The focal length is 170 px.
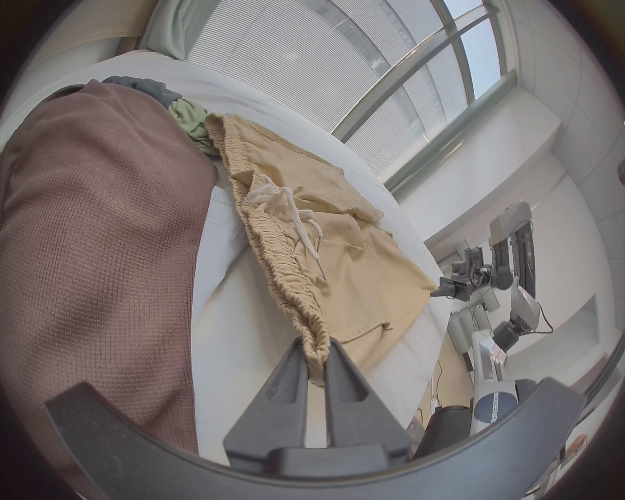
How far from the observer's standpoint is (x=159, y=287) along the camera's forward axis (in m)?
0.08

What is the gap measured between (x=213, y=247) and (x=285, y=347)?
0.11m

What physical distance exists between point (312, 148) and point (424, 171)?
6.241 ft

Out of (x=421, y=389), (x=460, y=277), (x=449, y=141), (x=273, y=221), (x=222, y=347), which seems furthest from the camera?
(x=449, y=141)

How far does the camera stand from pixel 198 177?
0.470ft

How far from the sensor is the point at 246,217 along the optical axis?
13.2cm

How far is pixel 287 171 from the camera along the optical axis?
232 millimetres

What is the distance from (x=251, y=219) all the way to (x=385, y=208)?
72.7cm

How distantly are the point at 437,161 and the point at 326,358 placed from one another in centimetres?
237.6

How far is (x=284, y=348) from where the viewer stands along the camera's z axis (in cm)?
13.1

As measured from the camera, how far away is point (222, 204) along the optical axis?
0.16 meters

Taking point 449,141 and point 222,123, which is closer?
point 222,123

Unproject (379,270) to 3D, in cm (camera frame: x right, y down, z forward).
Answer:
(12.7, 3.7, 30.8)

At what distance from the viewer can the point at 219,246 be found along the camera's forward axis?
140 mm

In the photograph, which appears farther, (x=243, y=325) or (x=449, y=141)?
(x=449, y=141)

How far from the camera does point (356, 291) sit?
0.22 meters

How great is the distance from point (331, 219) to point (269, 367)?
197 millimetres

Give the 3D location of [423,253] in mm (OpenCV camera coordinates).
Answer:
(606, 11, 816)

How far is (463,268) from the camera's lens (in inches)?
16.20

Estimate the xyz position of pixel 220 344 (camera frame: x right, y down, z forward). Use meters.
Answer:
(-0.066, 0.067, 0.102)

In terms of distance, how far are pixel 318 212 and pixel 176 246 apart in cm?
17.8

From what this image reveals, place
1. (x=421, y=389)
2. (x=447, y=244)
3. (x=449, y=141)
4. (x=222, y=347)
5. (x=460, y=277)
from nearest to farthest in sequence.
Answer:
(x=222, y=347), (x=421, y=389), (x=460, y=277), (x=449, y=141), (x=447, y=244)

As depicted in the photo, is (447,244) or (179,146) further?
(447,244)
